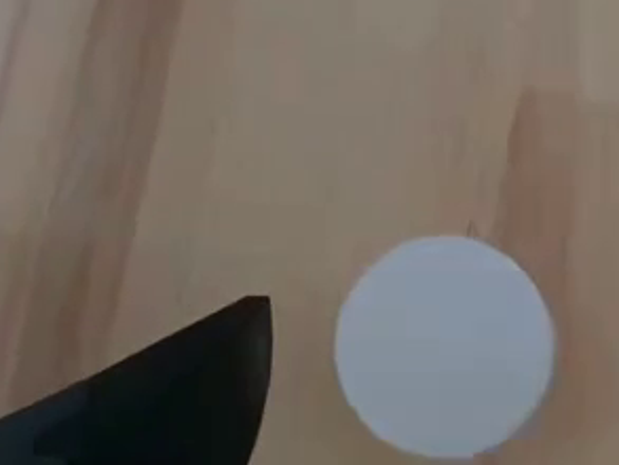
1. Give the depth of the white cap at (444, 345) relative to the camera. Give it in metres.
Approx. 0.136 m.
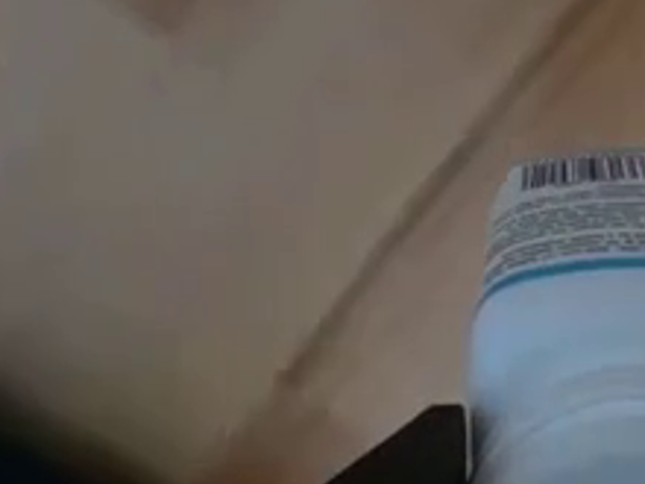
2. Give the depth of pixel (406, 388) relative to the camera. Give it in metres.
Approx. 0.243 m.
